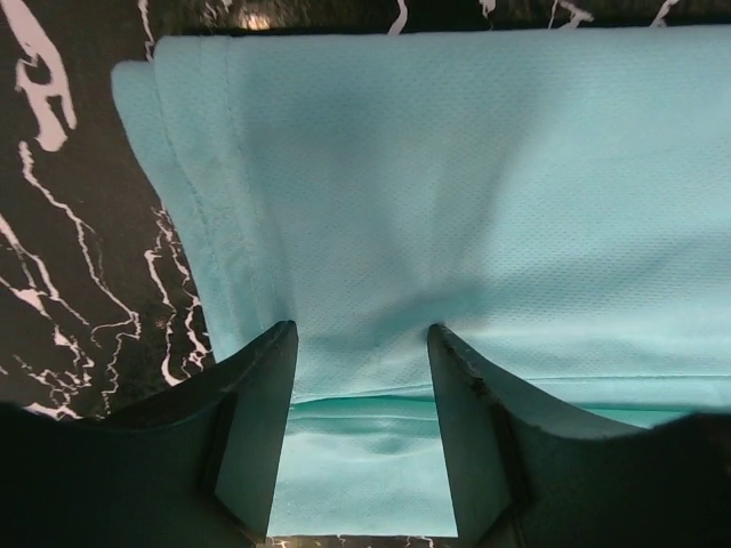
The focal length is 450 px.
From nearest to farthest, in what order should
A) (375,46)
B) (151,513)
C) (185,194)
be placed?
(151,513) < (375,46) < (185,194)

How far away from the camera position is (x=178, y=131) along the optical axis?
115 millimetres

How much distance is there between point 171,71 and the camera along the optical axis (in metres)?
0.11

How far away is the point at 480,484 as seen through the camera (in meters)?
0.09

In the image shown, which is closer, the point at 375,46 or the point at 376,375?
the point at 375,46

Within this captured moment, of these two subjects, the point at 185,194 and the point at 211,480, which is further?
the point at 185,194

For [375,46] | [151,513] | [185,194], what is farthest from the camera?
[185,194]

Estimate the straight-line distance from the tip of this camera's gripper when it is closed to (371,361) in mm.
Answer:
14

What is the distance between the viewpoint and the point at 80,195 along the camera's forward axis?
5.22 inches

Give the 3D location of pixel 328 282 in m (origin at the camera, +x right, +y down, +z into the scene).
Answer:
(-0.012, 0.001, 0.142)

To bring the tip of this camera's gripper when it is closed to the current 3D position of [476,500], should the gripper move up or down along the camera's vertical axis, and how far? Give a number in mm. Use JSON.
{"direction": "down", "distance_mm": 26}

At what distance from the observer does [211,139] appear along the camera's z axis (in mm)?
116

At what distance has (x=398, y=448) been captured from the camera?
0.586ft

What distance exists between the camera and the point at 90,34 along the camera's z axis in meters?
0.11

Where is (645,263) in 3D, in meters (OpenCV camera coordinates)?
(0.084, -0.005, 0.133)

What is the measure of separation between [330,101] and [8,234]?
0.11 m

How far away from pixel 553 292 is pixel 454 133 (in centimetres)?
6.1

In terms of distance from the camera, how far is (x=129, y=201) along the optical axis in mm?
133

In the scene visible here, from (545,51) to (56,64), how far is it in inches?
4.76

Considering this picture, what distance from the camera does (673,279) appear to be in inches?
5.31

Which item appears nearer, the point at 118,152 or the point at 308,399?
the point at 118,152

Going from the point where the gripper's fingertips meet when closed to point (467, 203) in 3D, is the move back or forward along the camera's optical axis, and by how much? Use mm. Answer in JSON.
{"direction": "back", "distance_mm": 23}

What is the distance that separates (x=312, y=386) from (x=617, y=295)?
10.8cm

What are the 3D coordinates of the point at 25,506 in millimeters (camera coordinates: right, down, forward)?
(-29, 19, 37)

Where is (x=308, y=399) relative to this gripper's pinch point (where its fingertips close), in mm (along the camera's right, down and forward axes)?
(-21, 27, 22)

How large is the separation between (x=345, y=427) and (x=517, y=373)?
69 millimetres
